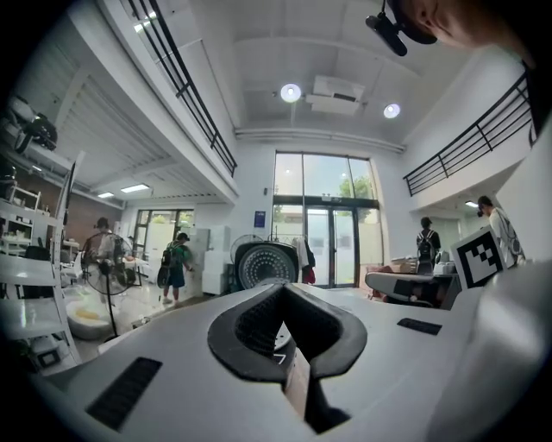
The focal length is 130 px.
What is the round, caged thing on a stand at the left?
It is a standing fan.

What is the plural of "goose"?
Geese

Which is further into the scene, the spot at pixel 242,180 or the point at 267,264?
spot at pixel 242,180

how far away is the point at 267,264 from the spot at pixel 278,226
Use feet.
10.6

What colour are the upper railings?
The upper railings are black.

please estimate depth for the spot at pixel 170,198
Use feet.
12.4

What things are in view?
Gripper, people, fans, railings, glass doors, ceiling lights

